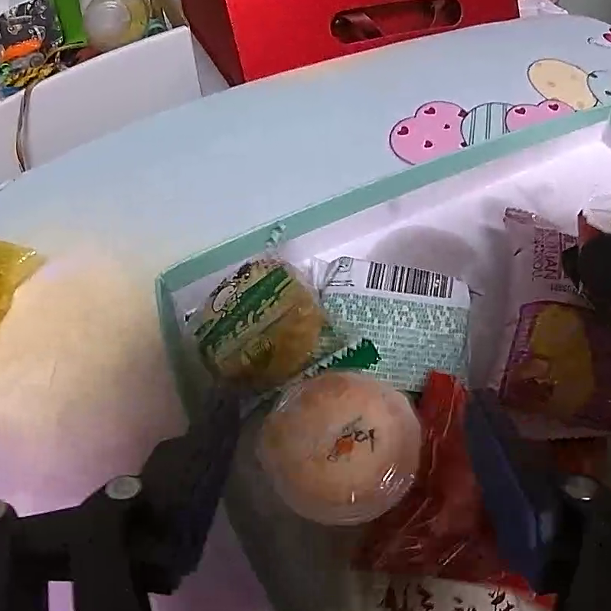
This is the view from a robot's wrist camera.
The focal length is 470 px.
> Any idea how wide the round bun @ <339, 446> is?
1.9 inches
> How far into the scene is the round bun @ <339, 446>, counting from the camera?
5.3 inches
